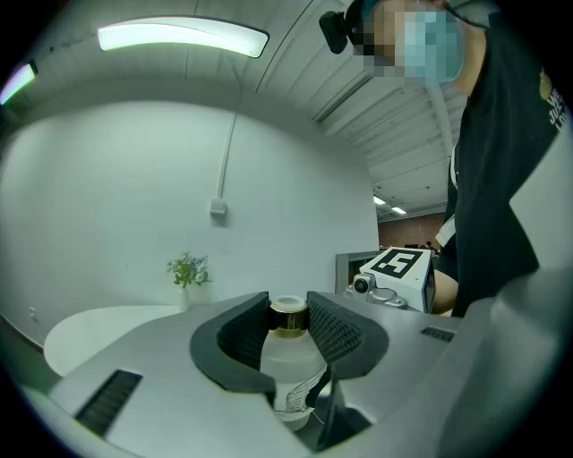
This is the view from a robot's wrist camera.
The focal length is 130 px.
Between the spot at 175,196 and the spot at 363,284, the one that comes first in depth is the spot at 363,284.
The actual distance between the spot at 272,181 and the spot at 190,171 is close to 23.6in.
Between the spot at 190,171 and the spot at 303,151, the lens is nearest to the spot at 190,171.
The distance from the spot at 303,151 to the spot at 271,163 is 17.1in.
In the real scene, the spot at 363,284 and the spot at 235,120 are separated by 54.5in, point to point.
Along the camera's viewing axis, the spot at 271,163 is 41.5in out.
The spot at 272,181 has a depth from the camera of 40.8in.
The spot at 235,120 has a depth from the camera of 37.1in.
